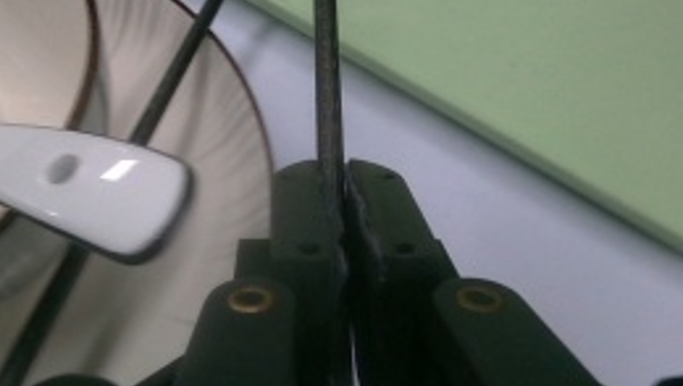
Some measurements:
farthest of the spot at pixel (587,119) and the spot at pixel (153,85): The spot at pixel (587,119).
estimated depth of the plate near (214,185): 16.3 centimetres.
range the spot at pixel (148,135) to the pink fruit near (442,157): Not found.
